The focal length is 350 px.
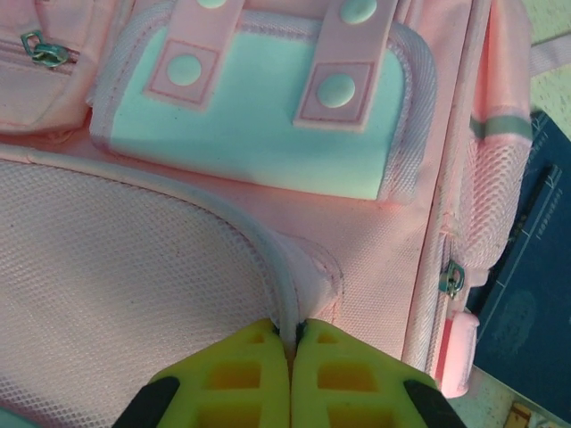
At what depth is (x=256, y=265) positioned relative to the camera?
9.0 cm

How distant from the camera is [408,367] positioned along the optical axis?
2.62 inches

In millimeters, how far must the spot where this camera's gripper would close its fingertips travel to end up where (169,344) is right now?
36

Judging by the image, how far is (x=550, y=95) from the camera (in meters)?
0.321

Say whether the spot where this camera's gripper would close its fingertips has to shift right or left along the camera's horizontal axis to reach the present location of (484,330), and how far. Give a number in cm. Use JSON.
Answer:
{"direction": "right", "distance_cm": 16.0}

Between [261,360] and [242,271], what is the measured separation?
1.10 inches

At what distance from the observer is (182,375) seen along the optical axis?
64mm

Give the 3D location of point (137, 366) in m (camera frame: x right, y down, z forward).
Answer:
(-0.044, 0.046, 0.103)

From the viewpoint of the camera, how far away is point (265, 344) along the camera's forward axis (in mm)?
76

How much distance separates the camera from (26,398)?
0.110 m

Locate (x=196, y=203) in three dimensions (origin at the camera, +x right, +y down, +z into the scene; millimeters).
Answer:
(-25, -3, 99)

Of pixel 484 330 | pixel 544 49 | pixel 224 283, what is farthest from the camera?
pixel 544 49

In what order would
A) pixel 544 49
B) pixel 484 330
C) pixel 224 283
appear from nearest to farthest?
pixel 224 283
pixel 484 330
pixel 544 49

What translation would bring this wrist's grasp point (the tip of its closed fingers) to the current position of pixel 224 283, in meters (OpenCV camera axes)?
(-0.018, -0.015, 0.003)

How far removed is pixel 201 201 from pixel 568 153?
14.15 inches

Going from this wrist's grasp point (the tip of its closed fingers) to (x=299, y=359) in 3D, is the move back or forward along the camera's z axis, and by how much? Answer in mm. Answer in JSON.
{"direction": "back", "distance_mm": 24}

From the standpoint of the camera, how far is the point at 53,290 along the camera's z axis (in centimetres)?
10.7

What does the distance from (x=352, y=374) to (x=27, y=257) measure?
0.336 feet

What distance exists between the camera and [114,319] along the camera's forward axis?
10.4cm

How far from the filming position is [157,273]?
0.334ft

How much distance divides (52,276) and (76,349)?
0.024 metres

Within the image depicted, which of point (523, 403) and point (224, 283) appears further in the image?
point (523, 403)

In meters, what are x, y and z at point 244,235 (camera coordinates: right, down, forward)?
(-0.011, 0.006, 0.093)

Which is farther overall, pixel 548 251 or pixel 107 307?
pixel 548 251

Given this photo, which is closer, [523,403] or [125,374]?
[125,374]

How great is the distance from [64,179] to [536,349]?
35.8 centimetres

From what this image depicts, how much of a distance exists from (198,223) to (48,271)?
0.052 metres
